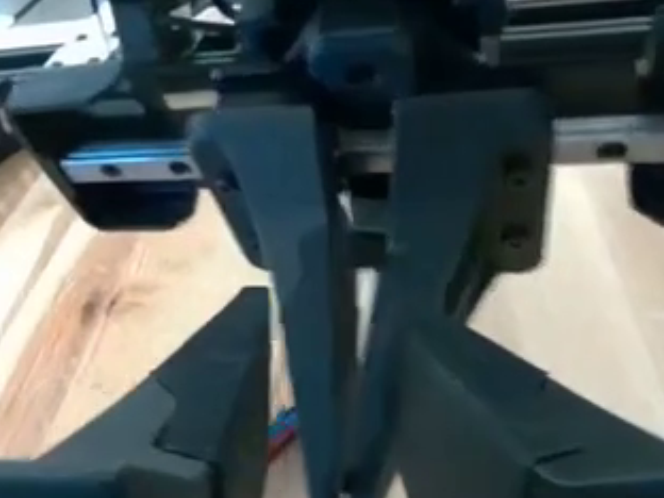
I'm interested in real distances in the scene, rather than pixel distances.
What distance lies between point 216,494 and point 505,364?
38mm

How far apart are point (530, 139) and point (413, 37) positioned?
1.35 inches

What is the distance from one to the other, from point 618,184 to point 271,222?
0.851 feet

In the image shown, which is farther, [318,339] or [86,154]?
[86,154]

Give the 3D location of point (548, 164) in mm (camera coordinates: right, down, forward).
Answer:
(42, -17, 139)

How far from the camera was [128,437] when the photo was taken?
0.061 metres

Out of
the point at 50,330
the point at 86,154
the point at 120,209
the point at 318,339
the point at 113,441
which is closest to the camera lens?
the point at 113,441

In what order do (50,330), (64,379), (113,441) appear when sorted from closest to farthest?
(113,441) → (64,379) → (50,330)

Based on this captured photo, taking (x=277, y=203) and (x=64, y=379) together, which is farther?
(x=64, y=379)

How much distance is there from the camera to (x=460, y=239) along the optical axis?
0.131 metres

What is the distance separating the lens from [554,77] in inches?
5.82

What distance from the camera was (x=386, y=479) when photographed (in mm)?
122

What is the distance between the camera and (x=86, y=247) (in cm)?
34.8

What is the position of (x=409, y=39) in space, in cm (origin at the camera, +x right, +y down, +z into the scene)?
(1.6, -4.5, 14.7)

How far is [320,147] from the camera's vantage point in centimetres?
14.2

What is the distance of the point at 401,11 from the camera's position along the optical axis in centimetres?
14.8

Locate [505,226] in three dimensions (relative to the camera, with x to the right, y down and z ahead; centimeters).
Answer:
(3.7, -0.5, 15.5)

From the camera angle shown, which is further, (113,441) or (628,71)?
(628,71)

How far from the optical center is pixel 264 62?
158 millimetres

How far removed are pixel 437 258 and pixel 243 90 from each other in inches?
2.40

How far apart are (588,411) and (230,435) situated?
0.113 feet

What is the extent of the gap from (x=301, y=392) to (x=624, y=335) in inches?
7.36

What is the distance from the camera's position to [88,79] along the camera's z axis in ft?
0.542
